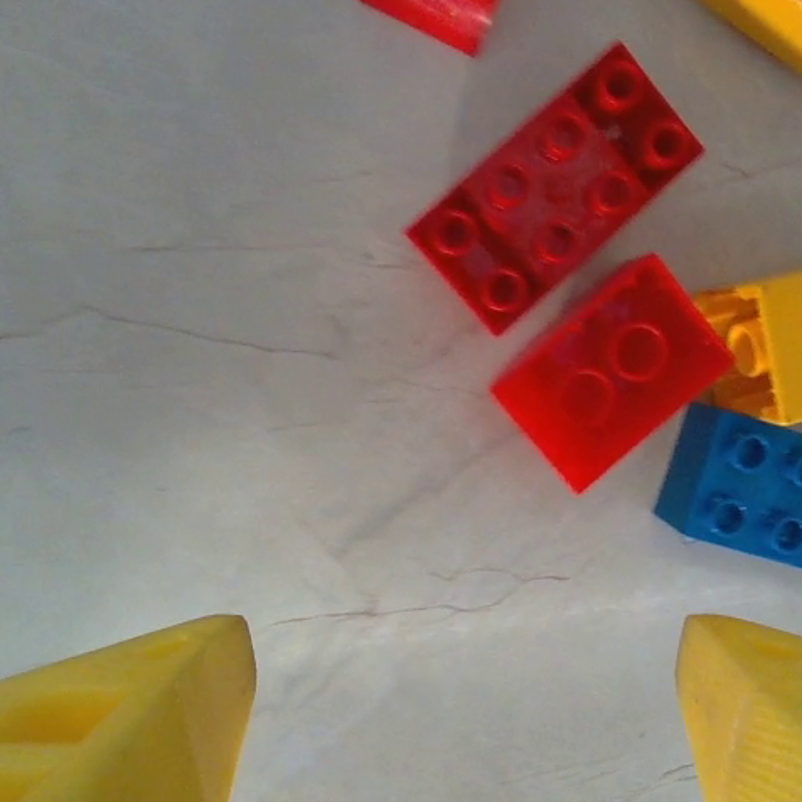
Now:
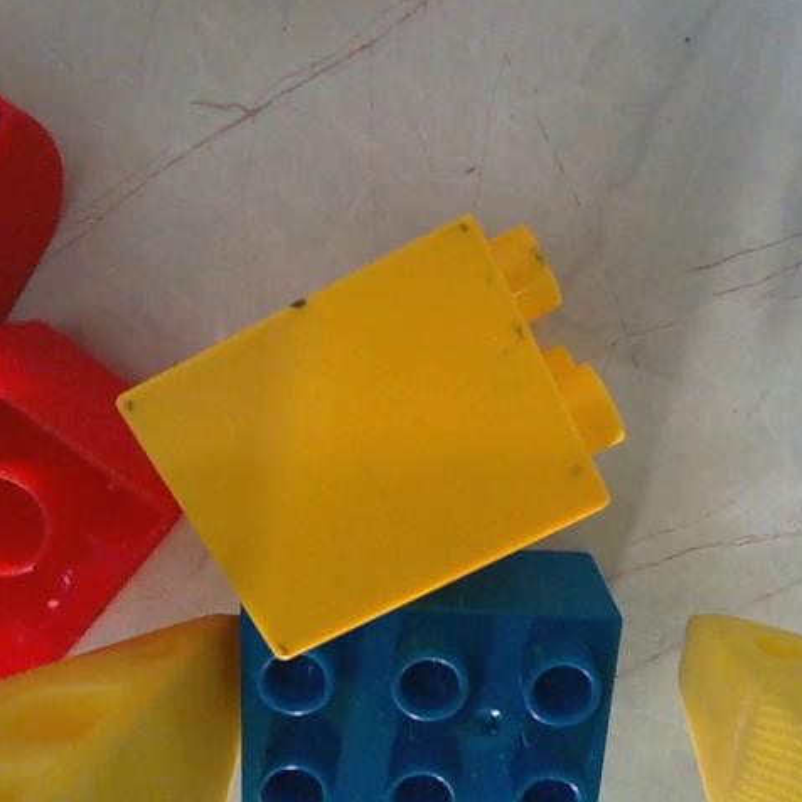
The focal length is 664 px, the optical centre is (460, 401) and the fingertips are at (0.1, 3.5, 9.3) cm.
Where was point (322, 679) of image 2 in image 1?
[764, 456]
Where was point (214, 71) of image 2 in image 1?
[734, 151]
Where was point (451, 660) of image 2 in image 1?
out of view
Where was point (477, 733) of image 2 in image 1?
out of view
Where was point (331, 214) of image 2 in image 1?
[766, 234]
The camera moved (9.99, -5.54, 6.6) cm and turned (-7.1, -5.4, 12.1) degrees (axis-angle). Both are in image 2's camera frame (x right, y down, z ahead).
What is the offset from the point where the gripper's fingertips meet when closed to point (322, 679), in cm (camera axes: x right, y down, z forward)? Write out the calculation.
Match in image 1: (764, 456)
Lens distortion: small
Corrected for the turn = (764, 456) rotated by (7.1, 5.4, -12.1) degrees = (840, 300)
Parallax in x = 840 − 322 = 518 px
Pixels from centre = 840 − 460 = 380 px
Depth = (focal length × move right − pixels from centre × move ahead) ÷ parallax = (664 × 9.99 − 380 × 6.6) ÷ 518 = (6633.36 − 2508) ÷ 518 = 4125.36 ÷ 518 = 8.0 cm
Right of the camera = (x − centre x) × depth ÷ focal length = (322 − 460) × 8.0 ÷ 664 = -1.7 cm
Down from the camera = (y − centre y) × depth ÷ focal length = (679 − 401) × 8.0 ÷ 664 = 3.3 cm
Offset = (right, down, depth) − fingertips = (-1.7, 3.3, 8.0) − (0.1, 3.5, 9.3) = (-1.8, -0.2, -1.3) cm
If I closed now, would that point be between the fingertips? yes
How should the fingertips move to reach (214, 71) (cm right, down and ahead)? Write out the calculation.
Match in image 1: (734, 151)
Lens distortion: small
Corrected for the turn = (734, 151) rotated by (7.1, 5.4, -12.1) degrees = (755, -27)
Parallax in x = 755 − 214 = 541 px
Pixels from centre = 755 − 460 = 295 px
Depth = (focal length × move right − pixels from centre × move ahead) ÷ parallax = (664 × 9.99 − 295 × 6.6) ÷ 541 = (6633.36 − 1947) ÷ 541 = 4686.36 ÷ 541 = 8.7 cm
Right of the camera = (x − centre x) × depth ÷ focal length = (214 − 460) × 8.7 ÷ 664 = -3.2 cm
Down from the camera = (y − centre y) × depth ÷ focal length = (71 − 401) × 8.7 ÷ 664 = -4.3 cm
Offset = (right, down, depth) − fingertips = (-3.2, -4.3, 8.7) − (0.1, 3.5, 9.3) = (-3.3, -7.8, -0.6) cm
If I closed now, would that point be between the fingertips? no
